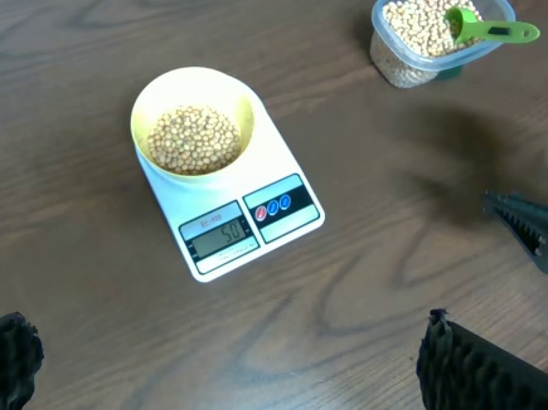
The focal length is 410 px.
Suppose you drive the end effector forward by 0.1 m. Would you still come up short of the scale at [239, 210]? (yes/no)
yes
I need to know whether the yellow bowl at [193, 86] is less than 0.5 m from the hand's fingertips. (yes/no)
yes
teleop check: sideways distance from claw to the scale?
right: 0.007 m
